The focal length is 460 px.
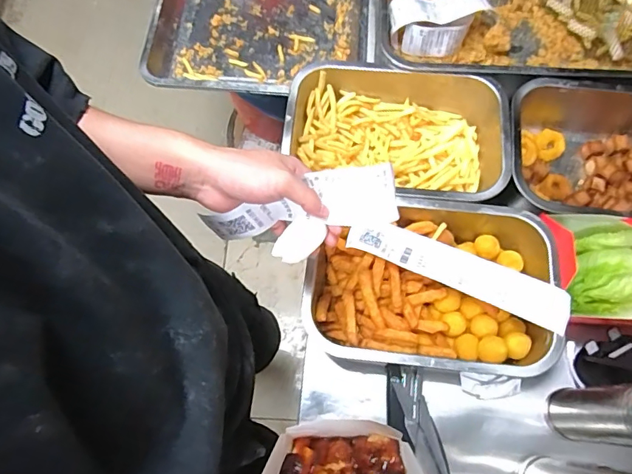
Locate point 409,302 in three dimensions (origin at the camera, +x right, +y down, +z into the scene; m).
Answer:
(0.124, 0.087, 0.613)

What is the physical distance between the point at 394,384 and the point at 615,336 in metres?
0.295

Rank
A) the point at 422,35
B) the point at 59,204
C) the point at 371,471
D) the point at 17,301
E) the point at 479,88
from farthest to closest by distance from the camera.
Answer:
1. the point at 422,35
2. the point at 479,88
3. the point at 371,471
4. the point at 59,204
5. the point at 17,301

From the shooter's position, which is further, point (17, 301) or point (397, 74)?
point (397, 74)

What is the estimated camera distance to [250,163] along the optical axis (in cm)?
41.4

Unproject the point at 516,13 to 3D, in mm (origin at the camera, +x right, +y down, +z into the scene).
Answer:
(363, -405, 840)

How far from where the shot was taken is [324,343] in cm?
56.2

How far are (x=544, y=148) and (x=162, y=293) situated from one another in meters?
0.642

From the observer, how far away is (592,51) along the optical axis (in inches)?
31.21

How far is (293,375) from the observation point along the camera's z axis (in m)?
1.442

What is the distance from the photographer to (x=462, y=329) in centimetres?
61.4

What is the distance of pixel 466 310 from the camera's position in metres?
0.620

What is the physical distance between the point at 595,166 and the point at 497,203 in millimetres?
232

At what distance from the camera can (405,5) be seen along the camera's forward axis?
77.0cm

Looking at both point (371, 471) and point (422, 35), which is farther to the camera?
point (422, 35)

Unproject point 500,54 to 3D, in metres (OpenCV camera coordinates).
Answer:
(0.316, -0.312, 0.795)

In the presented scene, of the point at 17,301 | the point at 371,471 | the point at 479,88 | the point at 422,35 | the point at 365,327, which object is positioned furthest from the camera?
the point at 422,35

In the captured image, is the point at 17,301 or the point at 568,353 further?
the point at 568,353

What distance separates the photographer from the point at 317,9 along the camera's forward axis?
3.072 feet

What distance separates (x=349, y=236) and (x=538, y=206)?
0.253m

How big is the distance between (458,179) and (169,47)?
0.597 meters

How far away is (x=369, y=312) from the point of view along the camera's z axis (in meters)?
0.607

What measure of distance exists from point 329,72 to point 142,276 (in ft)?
1.634
